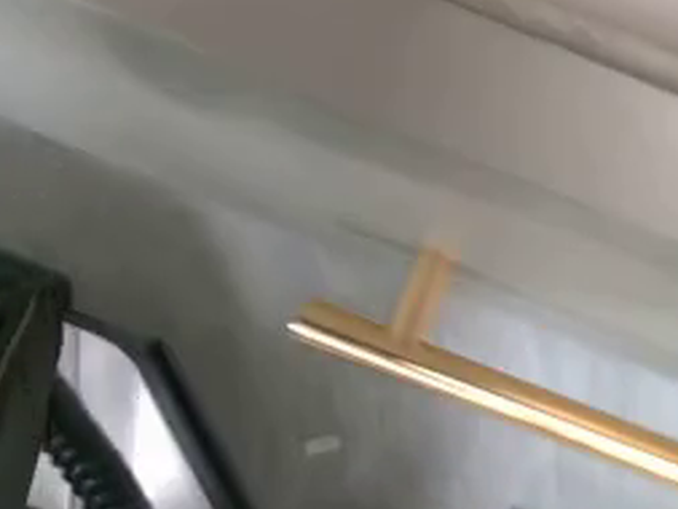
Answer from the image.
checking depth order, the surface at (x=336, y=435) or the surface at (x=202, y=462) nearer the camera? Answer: The surface at (x=202, y=462)
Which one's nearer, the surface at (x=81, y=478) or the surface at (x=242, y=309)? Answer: The surface at (x=81, y=478)
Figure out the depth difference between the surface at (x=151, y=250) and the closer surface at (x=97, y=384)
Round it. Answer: 9 inches
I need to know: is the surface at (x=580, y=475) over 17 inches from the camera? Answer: Yes
